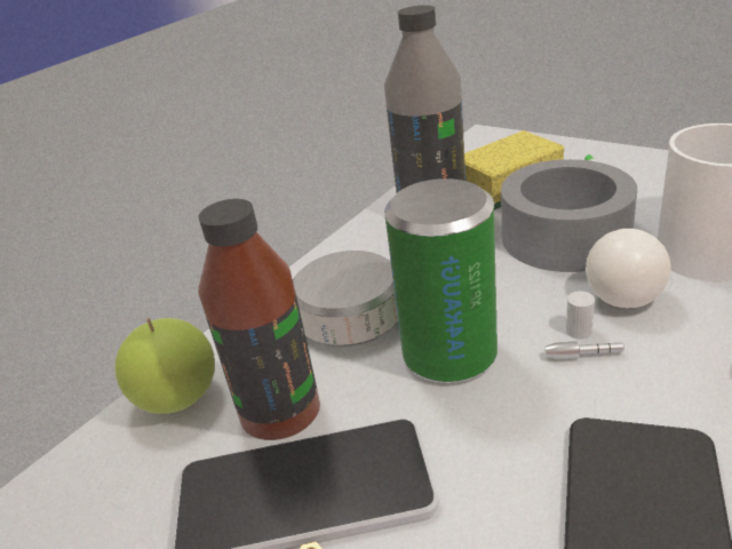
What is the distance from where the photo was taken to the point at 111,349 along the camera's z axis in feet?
6.17

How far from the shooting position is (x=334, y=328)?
0.48 metres

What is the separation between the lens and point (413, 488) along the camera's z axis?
37.2 centimetres

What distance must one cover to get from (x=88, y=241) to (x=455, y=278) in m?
2.30

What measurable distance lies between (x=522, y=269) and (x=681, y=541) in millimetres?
260

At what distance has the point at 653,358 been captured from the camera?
0.44m

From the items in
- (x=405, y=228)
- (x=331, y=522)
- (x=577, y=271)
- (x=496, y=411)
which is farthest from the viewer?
(x=577, y=271)

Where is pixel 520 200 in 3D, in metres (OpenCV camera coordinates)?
(0.125, -0.060, 0.544)

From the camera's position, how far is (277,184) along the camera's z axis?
2641mm

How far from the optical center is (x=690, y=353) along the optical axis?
17.45 inches

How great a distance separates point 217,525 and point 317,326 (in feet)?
0.53

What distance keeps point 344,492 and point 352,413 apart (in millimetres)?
69

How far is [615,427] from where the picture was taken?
390 mm

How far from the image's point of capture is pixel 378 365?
473 millimetres

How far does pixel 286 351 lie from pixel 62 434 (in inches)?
56.90

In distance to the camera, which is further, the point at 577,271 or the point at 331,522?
the point at 577,271

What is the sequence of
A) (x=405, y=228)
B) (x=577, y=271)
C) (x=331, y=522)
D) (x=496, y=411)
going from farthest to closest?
(x=577, y=271)
(x=496, y=411)
(x=405, y=228)
(x=331, y=522)

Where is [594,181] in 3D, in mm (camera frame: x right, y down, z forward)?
(196, -80, 577)

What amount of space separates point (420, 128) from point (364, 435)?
268mm

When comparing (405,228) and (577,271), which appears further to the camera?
(577,271)

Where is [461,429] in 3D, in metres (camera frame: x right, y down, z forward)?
(0.059, 0.095, 0.414)

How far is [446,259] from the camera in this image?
1.279 feet

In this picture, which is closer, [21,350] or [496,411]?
[496,411]
